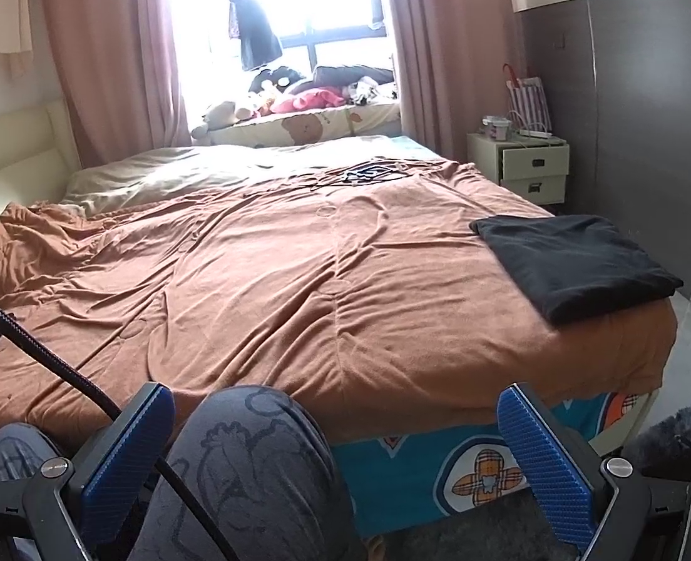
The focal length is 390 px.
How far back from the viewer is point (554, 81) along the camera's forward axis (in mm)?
1709

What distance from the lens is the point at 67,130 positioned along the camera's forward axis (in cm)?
169.9

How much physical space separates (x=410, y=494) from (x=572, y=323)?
0.323 metres

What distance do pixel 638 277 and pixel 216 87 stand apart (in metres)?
2.341

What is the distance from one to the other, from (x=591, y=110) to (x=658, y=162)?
18.22 inches

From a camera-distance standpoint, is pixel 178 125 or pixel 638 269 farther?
pixel 178 125

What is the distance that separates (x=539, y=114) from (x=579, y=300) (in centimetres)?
187.7

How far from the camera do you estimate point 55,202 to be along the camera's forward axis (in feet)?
5.326

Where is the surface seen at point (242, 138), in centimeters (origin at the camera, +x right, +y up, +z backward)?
(-55.7, 77.1, -204.9)

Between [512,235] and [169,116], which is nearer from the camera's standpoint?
[512,235]

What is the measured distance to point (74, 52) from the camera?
1.523 metres

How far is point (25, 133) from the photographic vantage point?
1437 millimetres

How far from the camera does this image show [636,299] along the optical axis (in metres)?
0.468

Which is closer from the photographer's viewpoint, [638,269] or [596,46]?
[638,269]

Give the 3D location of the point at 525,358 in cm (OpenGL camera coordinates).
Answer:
(22.0, -9.6, -45.2)

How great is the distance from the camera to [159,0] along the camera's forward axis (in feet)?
4.909

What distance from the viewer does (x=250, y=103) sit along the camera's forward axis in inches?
84.96
